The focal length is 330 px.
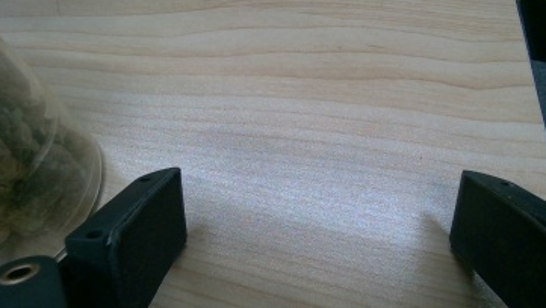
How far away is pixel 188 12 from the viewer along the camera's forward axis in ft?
0.514

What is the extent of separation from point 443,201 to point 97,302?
100 mm

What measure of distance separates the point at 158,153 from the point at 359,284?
81 millimetres

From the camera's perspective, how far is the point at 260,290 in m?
0.095

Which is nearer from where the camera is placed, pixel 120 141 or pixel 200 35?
pixel 120 141

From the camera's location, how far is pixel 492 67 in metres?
0.133

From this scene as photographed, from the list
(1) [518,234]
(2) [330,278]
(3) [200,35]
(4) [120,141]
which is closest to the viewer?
(1) [518,234]

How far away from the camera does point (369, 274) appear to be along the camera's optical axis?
0.312ft

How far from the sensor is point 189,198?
0.111m

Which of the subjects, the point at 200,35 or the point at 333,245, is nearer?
the point at 333,245

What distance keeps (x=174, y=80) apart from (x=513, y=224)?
0.123m

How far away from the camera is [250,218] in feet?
0.347

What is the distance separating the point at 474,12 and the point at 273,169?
123mm

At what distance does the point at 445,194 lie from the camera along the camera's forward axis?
10.6 centimetres

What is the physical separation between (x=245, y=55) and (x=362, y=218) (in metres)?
0.084

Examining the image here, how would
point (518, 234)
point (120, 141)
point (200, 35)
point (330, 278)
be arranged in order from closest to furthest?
point (518, 234)
point (330, 278)
point (120, 141)
point (200, 35)

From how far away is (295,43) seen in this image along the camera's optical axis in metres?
0.144

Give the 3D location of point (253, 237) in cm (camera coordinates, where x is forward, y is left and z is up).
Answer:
(10.3, 0.6, -2.6)

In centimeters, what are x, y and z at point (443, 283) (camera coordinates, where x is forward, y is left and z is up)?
(9.3, -5.0, -3.8)

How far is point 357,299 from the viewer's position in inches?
3.62

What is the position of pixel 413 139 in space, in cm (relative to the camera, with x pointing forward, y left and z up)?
(11.8, -5.1, 0.5)

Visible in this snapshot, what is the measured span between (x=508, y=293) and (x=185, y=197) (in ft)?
0.302
